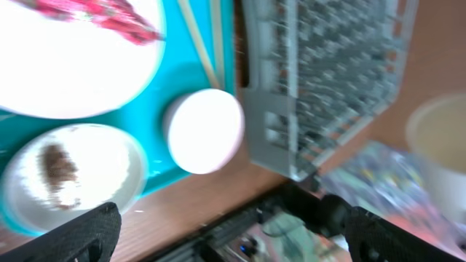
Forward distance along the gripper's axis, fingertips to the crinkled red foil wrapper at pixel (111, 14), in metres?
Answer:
0.17m
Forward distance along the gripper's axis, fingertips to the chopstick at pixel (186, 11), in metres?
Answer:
0.27m
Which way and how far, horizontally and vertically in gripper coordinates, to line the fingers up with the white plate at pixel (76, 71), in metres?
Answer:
left by 0.16m, up by 0.02m
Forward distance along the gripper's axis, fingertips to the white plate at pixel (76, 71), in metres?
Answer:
0.17m
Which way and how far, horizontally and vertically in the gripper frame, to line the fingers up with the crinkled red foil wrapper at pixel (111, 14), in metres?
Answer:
left by 0.11m, up by 0.07m
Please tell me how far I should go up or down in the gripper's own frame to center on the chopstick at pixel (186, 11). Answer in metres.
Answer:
up by 0.08m
